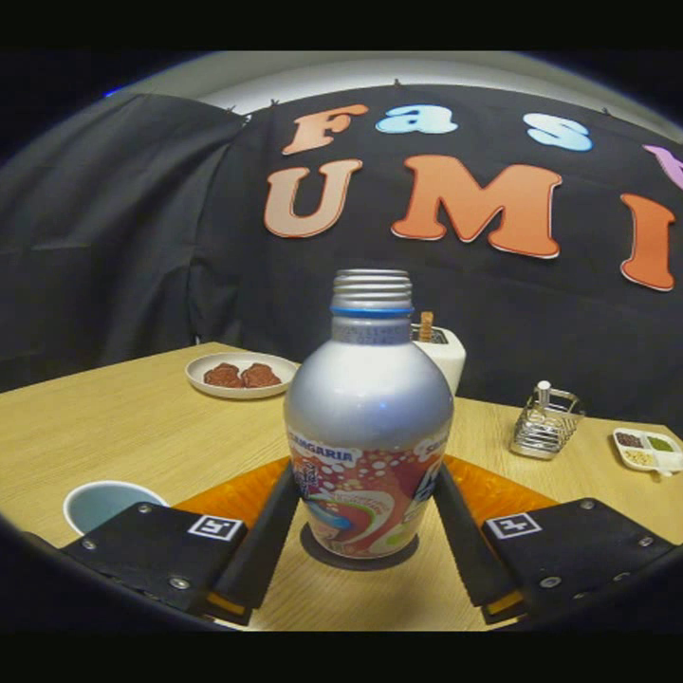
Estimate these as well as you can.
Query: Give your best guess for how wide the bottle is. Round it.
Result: About 6 centimetres.
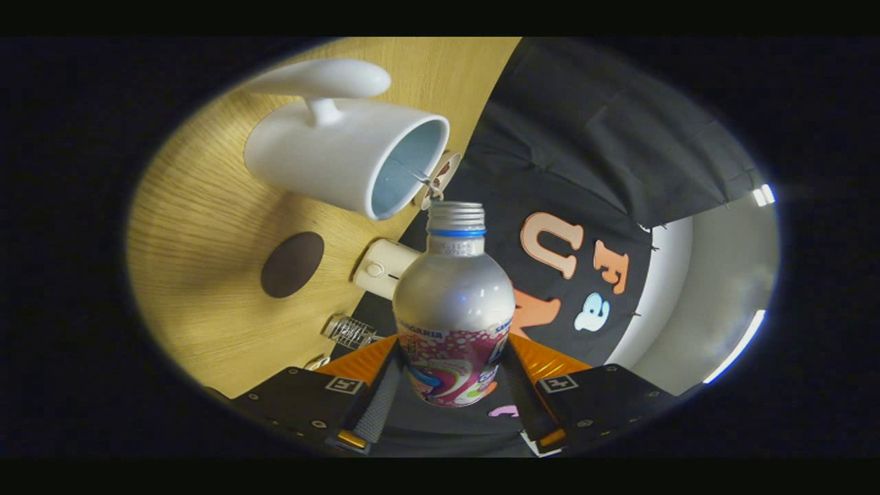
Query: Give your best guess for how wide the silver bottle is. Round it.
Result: About 6 centimetres.
